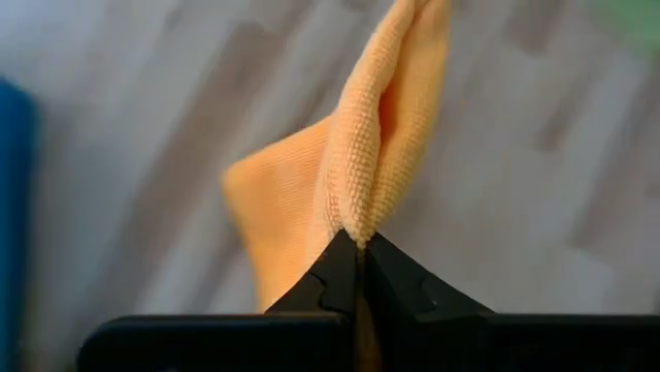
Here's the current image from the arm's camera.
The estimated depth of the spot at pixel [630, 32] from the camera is 270 millimeters.
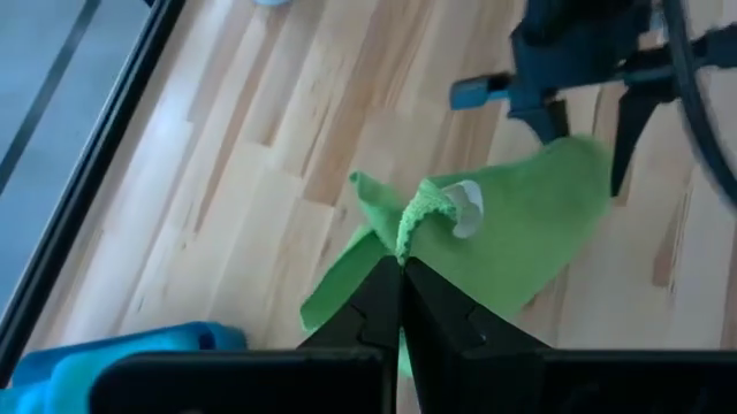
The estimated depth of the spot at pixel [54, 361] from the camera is 309 millimeters.
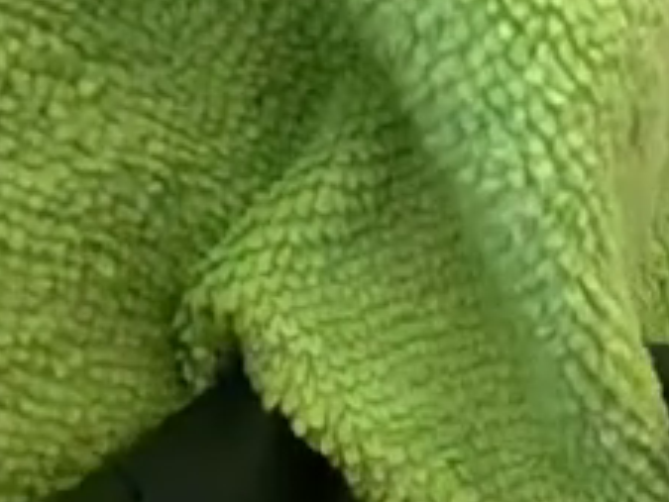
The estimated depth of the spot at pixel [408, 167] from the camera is 88 millimeters.
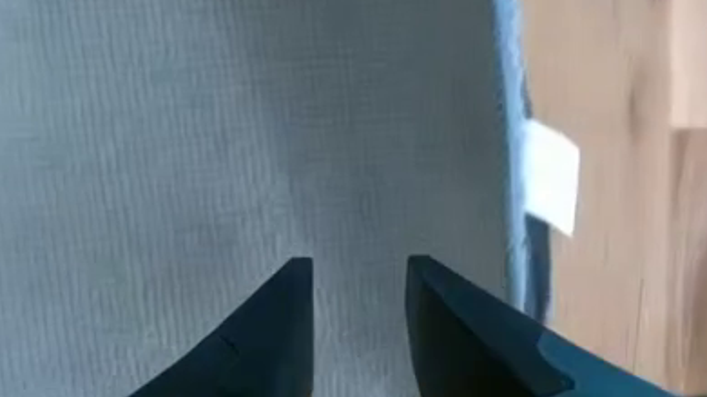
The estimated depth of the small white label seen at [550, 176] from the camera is 152 millimeters.
